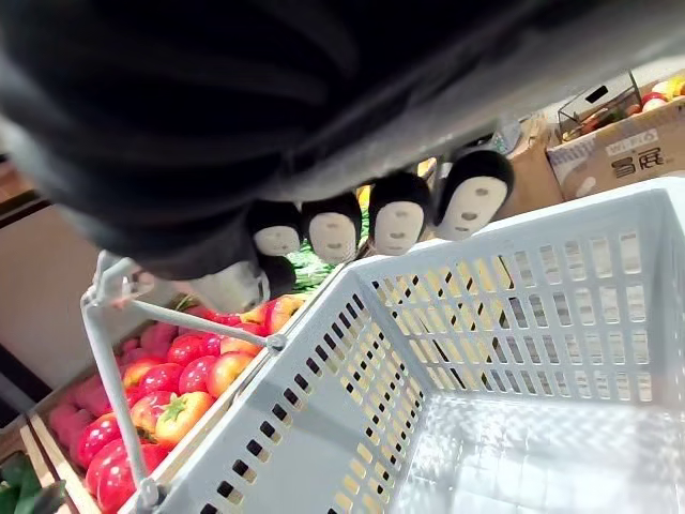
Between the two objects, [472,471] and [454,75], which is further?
[472,471]

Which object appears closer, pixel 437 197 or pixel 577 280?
pixel 437 197

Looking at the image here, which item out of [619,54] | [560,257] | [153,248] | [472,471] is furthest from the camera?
[472,471]

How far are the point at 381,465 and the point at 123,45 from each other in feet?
1.151

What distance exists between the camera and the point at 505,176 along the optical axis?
0.083m

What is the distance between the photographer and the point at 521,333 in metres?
0.279

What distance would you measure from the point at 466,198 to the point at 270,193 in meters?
0.051

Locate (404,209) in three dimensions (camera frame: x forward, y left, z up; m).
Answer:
(0.083, -0.018, 0.015)

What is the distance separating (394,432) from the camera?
12.83 inches

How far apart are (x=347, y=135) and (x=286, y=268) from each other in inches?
2.02

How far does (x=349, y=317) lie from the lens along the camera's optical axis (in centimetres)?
30.6

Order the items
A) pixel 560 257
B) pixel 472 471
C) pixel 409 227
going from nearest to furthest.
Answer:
pixel 409 227 < pixel 560 257 < pixel 472 471

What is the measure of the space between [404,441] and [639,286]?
0.244 meters

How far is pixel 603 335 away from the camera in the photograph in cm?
24.0

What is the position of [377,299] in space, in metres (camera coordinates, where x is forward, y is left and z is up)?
(0.331, -0.044, -0.031)

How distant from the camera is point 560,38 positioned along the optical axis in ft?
0.134

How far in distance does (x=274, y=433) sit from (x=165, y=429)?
29.1cm

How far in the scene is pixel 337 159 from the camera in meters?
0.064

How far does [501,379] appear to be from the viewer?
30.2 centimetres

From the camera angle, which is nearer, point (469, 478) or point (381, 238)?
point (381, 238)

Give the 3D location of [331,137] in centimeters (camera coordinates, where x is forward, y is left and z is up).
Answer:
(6.0, 0.1, 2.5)

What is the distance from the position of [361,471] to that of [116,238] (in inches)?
12.04

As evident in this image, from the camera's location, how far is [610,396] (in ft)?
0.871
